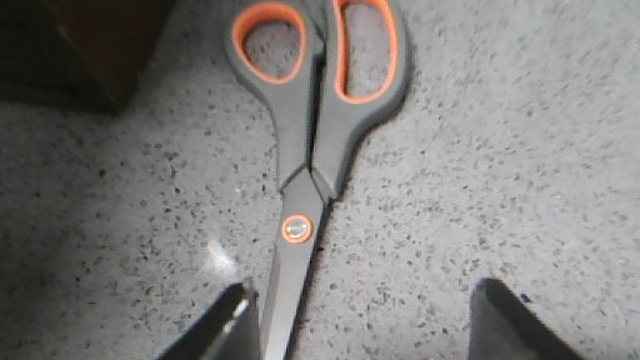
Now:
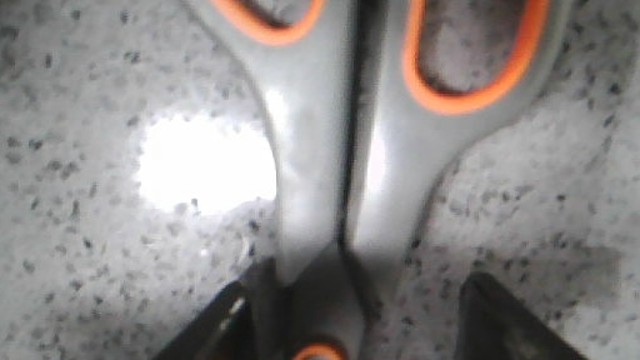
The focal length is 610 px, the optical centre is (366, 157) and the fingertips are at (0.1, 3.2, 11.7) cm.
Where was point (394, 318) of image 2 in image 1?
[340, 217]
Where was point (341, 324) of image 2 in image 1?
[310, 206]
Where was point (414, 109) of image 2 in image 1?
[340, 102]
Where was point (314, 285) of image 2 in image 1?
[295, 187]
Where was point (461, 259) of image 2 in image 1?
[375, 184]
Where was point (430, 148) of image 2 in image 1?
[349, 117]
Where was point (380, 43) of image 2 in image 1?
[325, 82]
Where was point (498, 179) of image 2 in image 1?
[390, 146]
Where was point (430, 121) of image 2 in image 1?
[348, 107]
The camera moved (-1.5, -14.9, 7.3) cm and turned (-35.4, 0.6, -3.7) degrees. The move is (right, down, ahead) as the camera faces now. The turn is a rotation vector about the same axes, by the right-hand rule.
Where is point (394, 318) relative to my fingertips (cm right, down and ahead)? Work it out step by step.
Match in image 1: (340, 217)
Lens distortion: small
With the camera's turn undone = (340, 217) rotated by (35.4, -0.6, 3.7) degrees = (338, -194)
Disparity in y = -194 − 318 = -512 px
Pixels from centre = -194 − 157 = -351 px
Depth = (focal length × move down − pixels from centre × move ahead) ÷ disparity = (610 × (-14.9) − (-351) × 7.3) ÷ (-512) = (-9089 − (-2562.3)) ÷ (-512) = -6526.7 ÷ (-512) = 12.7 cm
Right of the camera = (x − centre x) × depth ÷ focal length = (394 − 366) × 12.7 ÷ 610 = 0.6 cm
Down from the camera = (y − centre y) × depth ÷ focal length = (318 − 157) × 12.7 ÷ 610 = 3.4 cm
From the fingertips = (right, down, depth) − fingertips = (0.6, 3.4, 12.7) − (0.1, 3.2, 11.7) = (0.5, 0.2, 1.0) cm
Between the fingers? maybe
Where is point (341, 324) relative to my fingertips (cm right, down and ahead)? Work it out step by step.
Match in image 1: (310, 206)
Lens distortion: small
With the camera's turn undone = (310, 206) rotated by (35.4, -0.6, 3.7) degrees = (304, -212)
Disparity in y = -212 − 324 = -536 px
Pixels from centre = -212 − 157 = -369 px
Depth = (focal length × move down − pixels from centre × move ahead) ÷ disparity = (610 × (-14.9) − (-369) × 7.3) ÷ (-536) = (-9089 − (-2693.7)) ÷ (-536) = -6395.3 ÷ (-536) = 11.9 cm
Right of the camera = (x − centre x) × depth ÷ focal length = (341 − 366) × 11.9 ÷ 610 = -0.5 cm
Down from the camera = (y − centre y) × depth ÷ focal length = (324 − 157) × 11.9 ÷ 610 = 3.3 cm
From the fingertips = (right, down, depth) − fingertips = (-0.5, 3.3, 11.9) − (0.1, 3.2, 11.7) = (-0.6, 0.1, 0.2) cm
Between the fingers? yes
